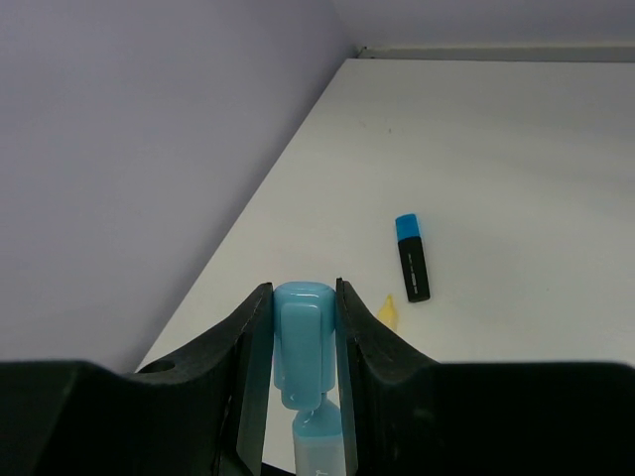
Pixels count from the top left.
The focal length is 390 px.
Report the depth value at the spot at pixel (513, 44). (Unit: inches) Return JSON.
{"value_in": 20.9}
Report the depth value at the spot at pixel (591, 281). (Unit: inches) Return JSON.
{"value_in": 13.6}
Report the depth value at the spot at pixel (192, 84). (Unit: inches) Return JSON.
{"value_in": 21.2}
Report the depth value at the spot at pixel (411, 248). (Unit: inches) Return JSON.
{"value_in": 17.1}
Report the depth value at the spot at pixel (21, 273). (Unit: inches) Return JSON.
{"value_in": 18.4}
